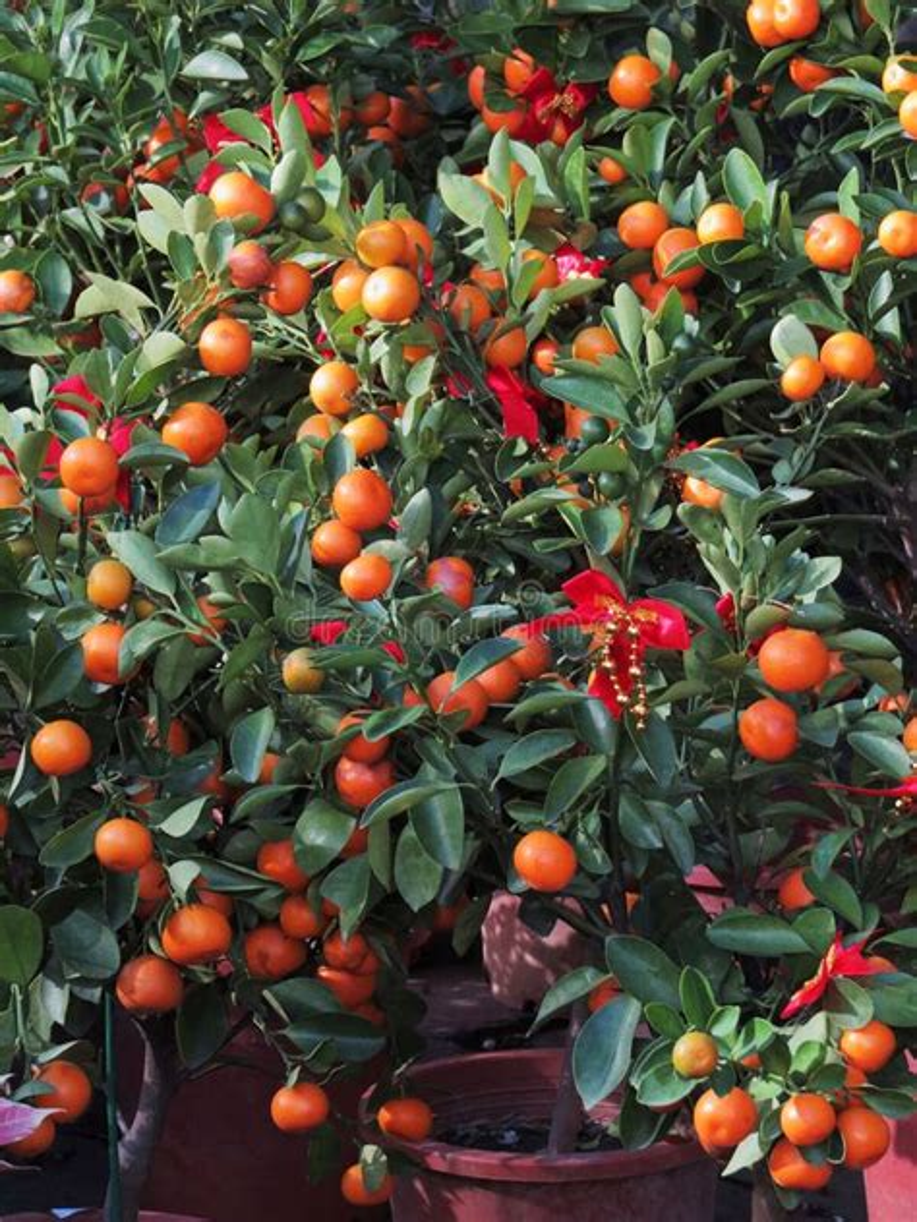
How far does the camera sit from the clay pot rim at (527, 1164)? A rough figure will do.
Answer: 2.0 m.
closer to camera: the tree trunk at (567, 1095) or the cluster of orange fruit at (796, 1110)?
Answer: The cluster of orange fruit.
If I'm looking through this camera, how far away is the orange fruit at (794, 660)? A rough figure will do.
Answer: 1.7 m.
